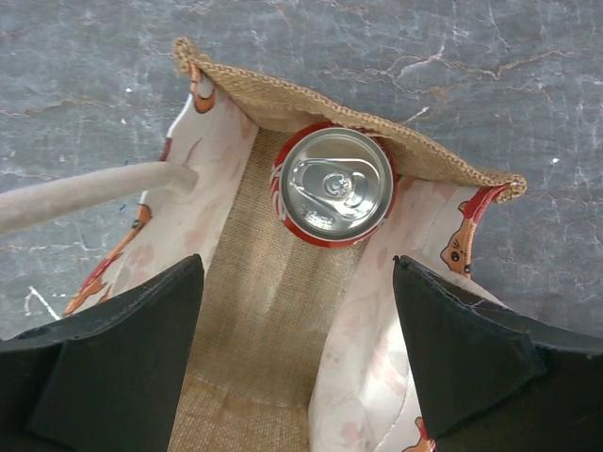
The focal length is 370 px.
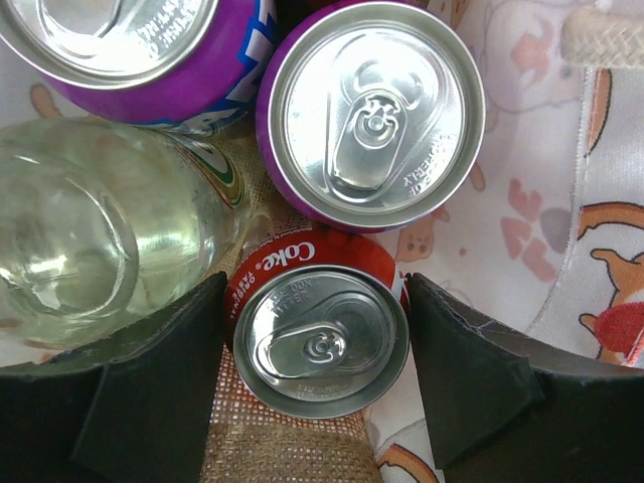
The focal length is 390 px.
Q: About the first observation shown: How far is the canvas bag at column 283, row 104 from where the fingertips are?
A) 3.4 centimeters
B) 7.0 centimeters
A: B) 7.0 centimeters
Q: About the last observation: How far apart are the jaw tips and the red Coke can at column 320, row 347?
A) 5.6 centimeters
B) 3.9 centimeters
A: B) 3.9 centimeters
